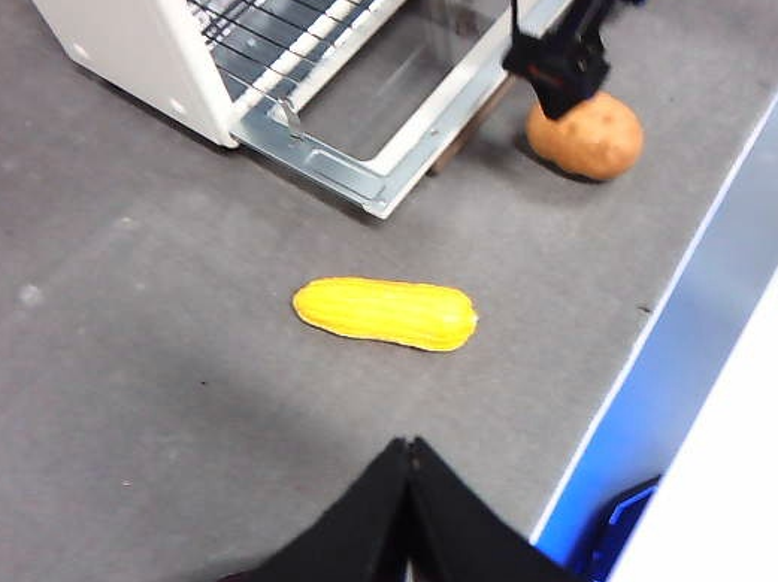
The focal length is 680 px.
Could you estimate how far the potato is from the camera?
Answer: approximately 20.2 inches
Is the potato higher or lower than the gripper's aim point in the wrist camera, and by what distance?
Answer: up 1.0 inches
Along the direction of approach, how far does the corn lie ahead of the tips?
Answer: approximately 13.3 inches
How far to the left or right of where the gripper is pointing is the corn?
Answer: left 0.6 inches
